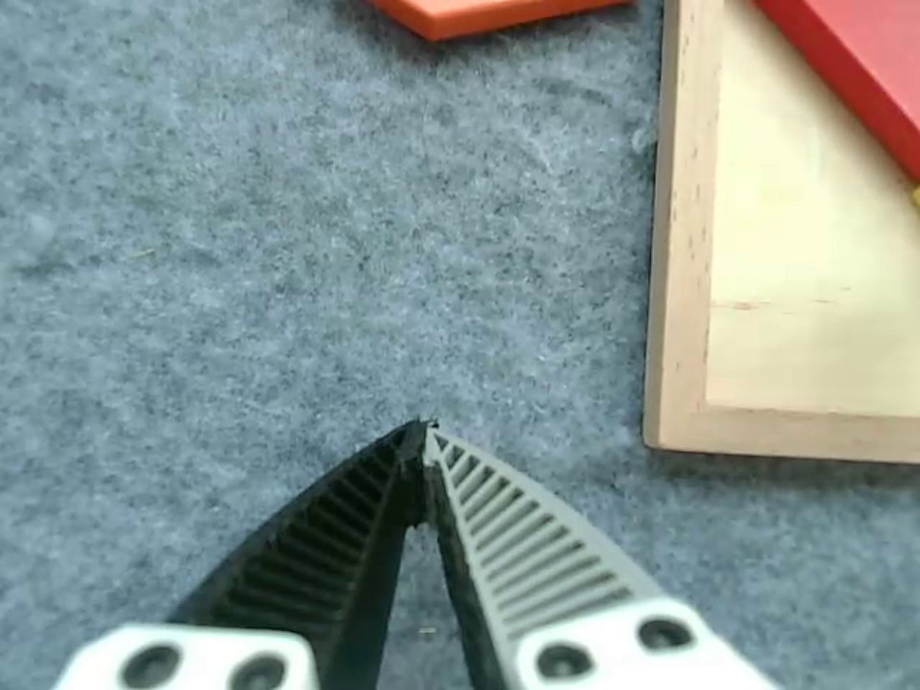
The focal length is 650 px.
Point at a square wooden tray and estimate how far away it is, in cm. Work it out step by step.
Location: (784, 316)
Opposite edges: (781, 452), (800, 58)
Size in the image = √((800 − 781)² + (452 − 58)²) = 394 px
Physical size ≈ 8.4 cm
Depth = focal length × physical size ÷ size in the image = 650 × 8.4 ÷ 394 = 13.9 cm
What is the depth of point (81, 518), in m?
0.12
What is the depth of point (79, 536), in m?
0.12
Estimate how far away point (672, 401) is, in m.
0.13
